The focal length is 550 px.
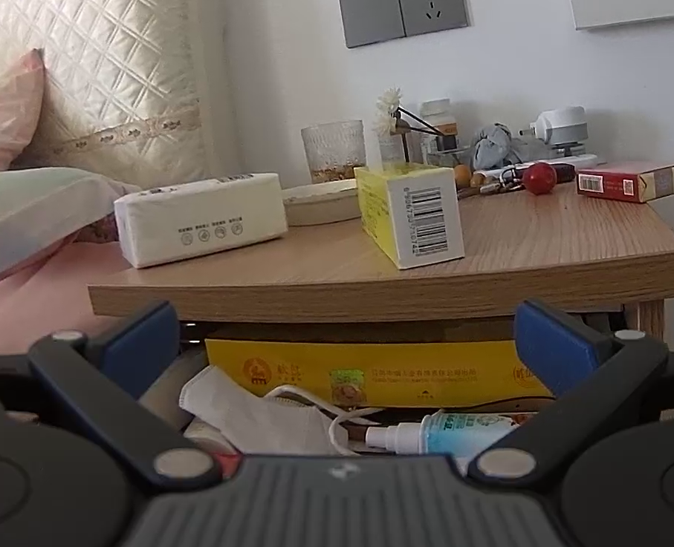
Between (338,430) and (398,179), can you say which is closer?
(398,179)

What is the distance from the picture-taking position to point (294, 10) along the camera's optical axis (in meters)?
0.744

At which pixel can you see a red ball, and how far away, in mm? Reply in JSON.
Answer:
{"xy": [542, 177], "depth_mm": 479}

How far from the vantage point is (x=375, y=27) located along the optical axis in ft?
2.331

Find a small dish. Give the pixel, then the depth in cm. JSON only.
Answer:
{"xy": [319, 203], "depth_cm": 52.6}

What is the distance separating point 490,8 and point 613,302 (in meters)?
0.538

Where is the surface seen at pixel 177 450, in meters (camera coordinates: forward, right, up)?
(0.066, -0.020, -0.023)

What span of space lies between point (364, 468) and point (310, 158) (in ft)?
2.098

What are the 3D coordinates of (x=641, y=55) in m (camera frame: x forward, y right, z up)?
(0.597, 0.398, 0.268)

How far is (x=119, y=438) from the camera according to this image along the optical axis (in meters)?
0.066

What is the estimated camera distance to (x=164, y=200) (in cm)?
42.7

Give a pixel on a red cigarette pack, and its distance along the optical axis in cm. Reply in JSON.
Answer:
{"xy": [628, 183], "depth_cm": 36.4}

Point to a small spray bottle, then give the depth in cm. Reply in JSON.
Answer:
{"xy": [449, 432], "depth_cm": 32.9}

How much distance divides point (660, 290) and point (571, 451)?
9.04 inches

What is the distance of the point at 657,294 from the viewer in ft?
0.821

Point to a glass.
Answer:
(334, 151)

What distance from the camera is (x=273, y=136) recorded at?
81.0 cm

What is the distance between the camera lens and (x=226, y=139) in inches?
30.80

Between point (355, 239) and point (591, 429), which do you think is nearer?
point (591, 429)

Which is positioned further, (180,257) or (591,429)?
(180,257)

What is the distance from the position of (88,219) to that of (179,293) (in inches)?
10.25

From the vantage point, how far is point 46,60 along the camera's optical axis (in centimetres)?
76.5
